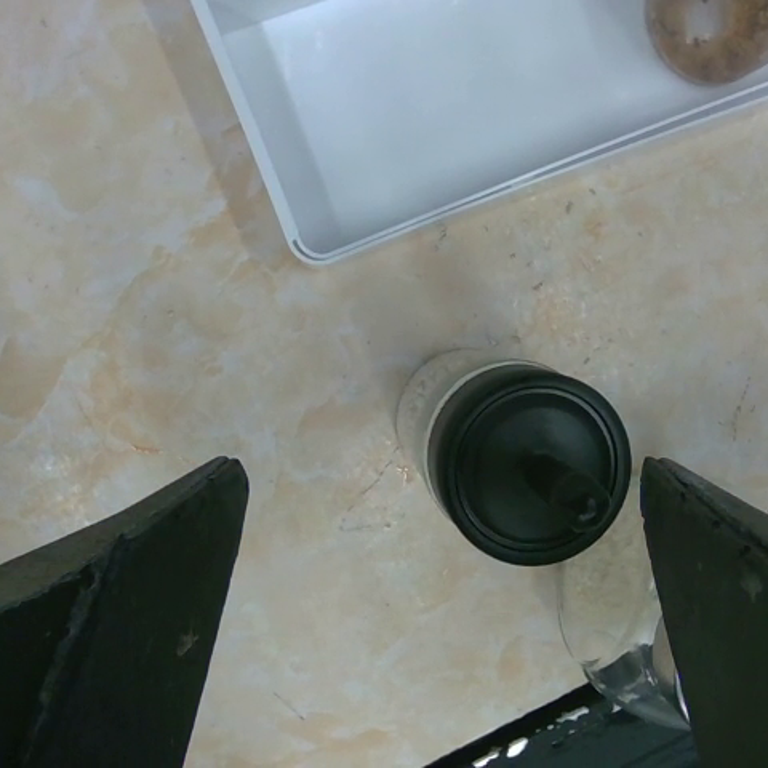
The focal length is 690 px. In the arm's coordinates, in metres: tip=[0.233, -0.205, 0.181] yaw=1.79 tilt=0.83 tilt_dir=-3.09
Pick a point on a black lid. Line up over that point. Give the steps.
Black lid: at (530, 452)
Spot straight below the gripper: (374, 407)
Error right in the image ~ 0.038 m
Error up in the image ~ -0.004 m
Image right, in the arm's axes = (cos(yaw), sin(yaw)) = (cos(1.79), sin(1.79)) = (-0.217, 0.976)
Image up, in the arm's axes = (-sin(yaw), cos(yaw)) = (-0.976, -0.217)
Move = error right * image right + error up * image up = 0.038 * (-0.217, 0.976) + (-0.004) * (-0.976, -0.217) = (-0.004, 0.038) m
Goal = tip + move = (0.233, -0.205) + (-0.004, 0.038) = (0.229, -0.167) m
Length of the move = sqrt((-0.004)**2 + 0.038**2) = 0.038 m
Lined up already (within 0.02 m)? 0.038 >= 0.02, so no
